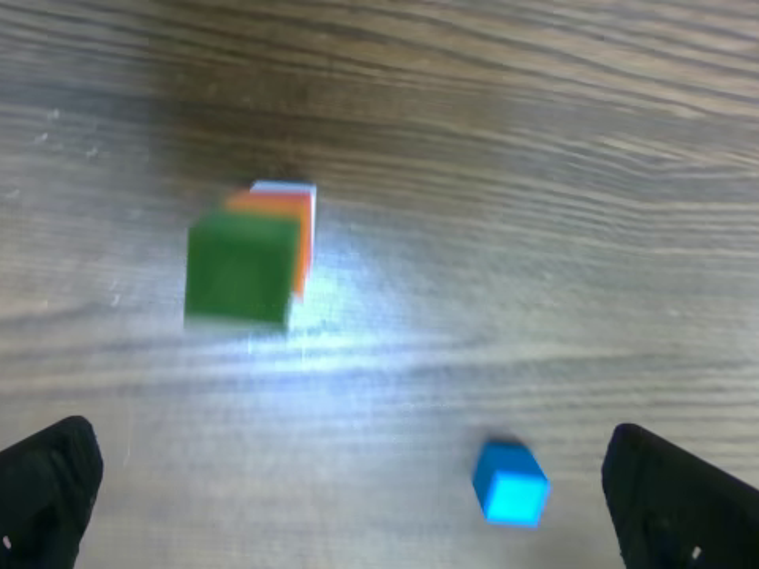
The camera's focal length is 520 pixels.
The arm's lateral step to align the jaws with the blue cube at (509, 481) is 7 centimeters right.
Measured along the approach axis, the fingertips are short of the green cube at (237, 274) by 4 centimeters.
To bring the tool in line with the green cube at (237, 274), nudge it left.
